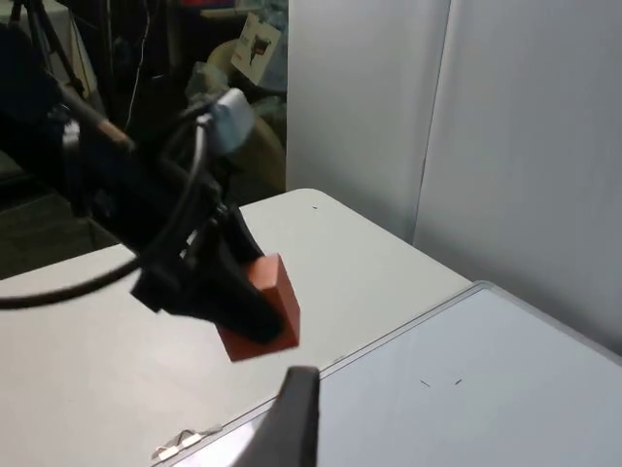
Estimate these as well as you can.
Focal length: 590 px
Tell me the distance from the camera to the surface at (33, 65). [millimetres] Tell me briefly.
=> It's roughly 326 mm from the lens.
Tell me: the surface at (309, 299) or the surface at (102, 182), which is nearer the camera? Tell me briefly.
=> The surface at (102, 182) is nearer the lens.
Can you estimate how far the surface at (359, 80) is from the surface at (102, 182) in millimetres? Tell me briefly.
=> About 766 mm apart.
